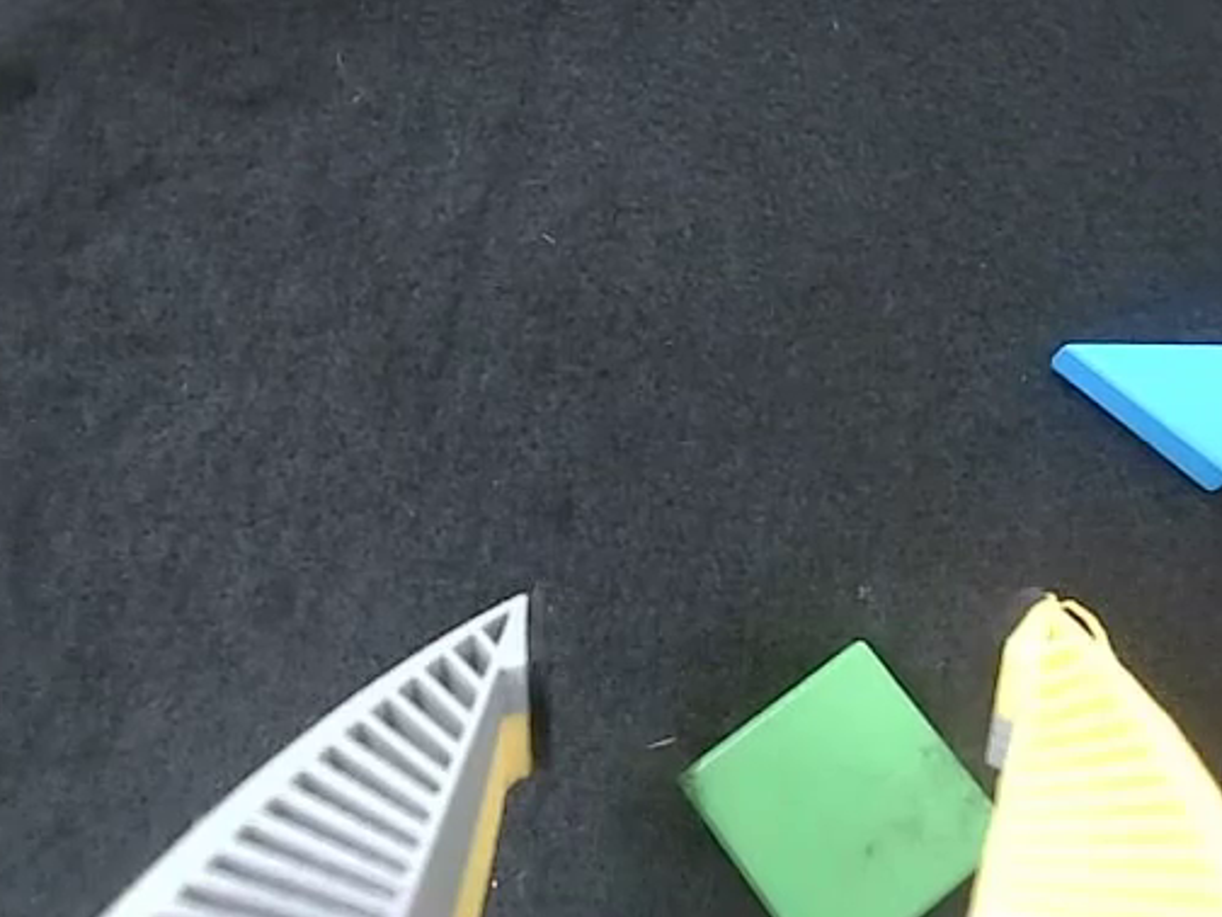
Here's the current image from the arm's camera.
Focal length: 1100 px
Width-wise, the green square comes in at 0.035 m.
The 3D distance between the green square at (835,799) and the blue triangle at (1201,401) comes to 0.092 m.
